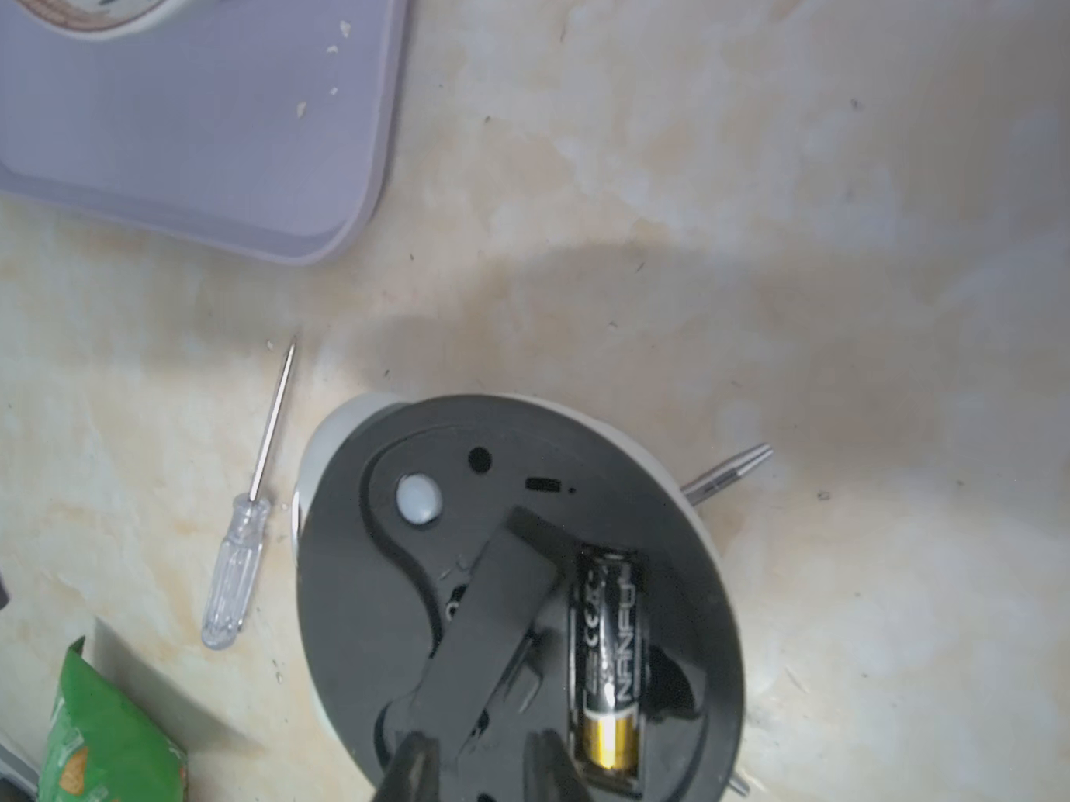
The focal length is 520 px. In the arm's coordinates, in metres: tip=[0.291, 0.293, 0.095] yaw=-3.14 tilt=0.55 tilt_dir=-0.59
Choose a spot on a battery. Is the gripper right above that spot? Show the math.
Battery: at (610, 655)
Where the gripper would land: (540, 656)
Gap right in the image ≈ 0.015 m
Gap up in the image ≈ 0.005 m
Image right, in the arm's axes = (cos(yaw), sin(yaw)) = (cos(-3.14), sin(-3.14)) = (-1.000, -0.002)
Image up, in the arm's axes = (-sin(yaw), cos(yaw)) = (0.002, -1.000)
Move = gap right * image right + gap up * image up = 0.015 * (-1.000, -0.002) + 0.005 * (0.002, -1.000) = (-0.015, -0.005) m
New position = tip + move = (0.291, 0.293) + (-0.015, -0.005) = (0.276, 0.288) m
Length of the move = sqrt((-0.015)^2 + (-0.005)^2) = 0.016 m
Lined up (within 0.02 m)? 0.016 < 0.02, so yes
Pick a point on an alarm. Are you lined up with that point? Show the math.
Alarm: at (354, 631)
Where the gripper would land: (540, 656)
Gap right in the image ≈ -0.051 m
Gap up in the image ≈ -0.005 m, ignoring height (the point only appears above the landing spot because of the viewpoint)
Image right, in the arm's axes = (cos(yaw), sin(yaw)) = (cos(-3.14), sin(-3.14)) = (-1.000, -0.002)
Image up, in the arm's axes = (-sin(yaw), cos(yaw)) = (0.002, -1.000)
Move = gap right * image right + gap up * image up = -0.051 * (-1.000, -0.002) + (-0.005) * (0.002, -1.000) = (0.051, 0.005) m
New position = tip + move = (0.291, 0.293) + (0.051, 0.005) = (0.342, 0.298) m
Length of the move = sqrt(0.051^2 + 0.005^2) = 0.051 m
Lined up (within 0.02 m)? 0.051 >= 0.02, so no
